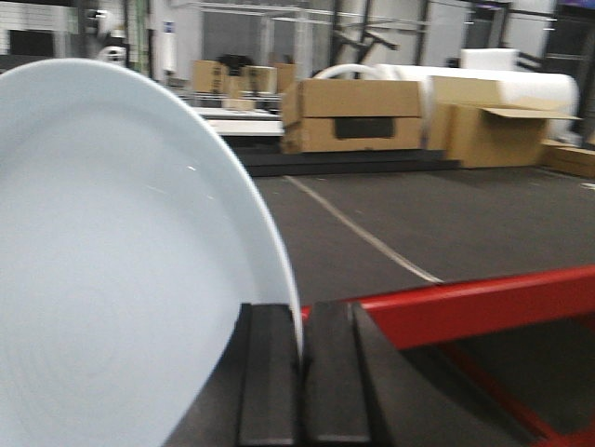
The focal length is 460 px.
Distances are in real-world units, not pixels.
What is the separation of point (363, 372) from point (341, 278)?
0.77 m

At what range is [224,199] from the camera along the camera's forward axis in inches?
5.54

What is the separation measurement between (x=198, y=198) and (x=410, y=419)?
0.10m

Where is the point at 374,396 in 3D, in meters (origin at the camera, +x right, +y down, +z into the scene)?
(0.013, 0.032, 0.078)

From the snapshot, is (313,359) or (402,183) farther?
(402,183)

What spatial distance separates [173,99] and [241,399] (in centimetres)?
9.5

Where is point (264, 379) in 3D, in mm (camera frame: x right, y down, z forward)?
(-6, 31, 85)

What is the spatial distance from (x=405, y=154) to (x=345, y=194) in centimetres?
62.7

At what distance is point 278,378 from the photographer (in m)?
0.09

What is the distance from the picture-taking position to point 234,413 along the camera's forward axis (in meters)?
0.08

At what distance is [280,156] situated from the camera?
157.5cm

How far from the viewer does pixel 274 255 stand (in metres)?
0.13

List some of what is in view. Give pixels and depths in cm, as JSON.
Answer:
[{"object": "plate", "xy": [112, 280], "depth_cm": 15.9}]

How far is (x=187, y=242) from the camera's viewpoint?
151 millimetres

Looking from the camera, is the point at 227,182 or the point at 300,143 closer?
the point at 227,182

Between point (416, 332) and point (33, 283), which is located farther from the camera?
point (416, 332)

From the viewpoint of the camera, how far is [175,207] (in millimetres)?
153

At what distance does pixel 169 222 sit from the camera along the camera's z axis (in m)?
0.15
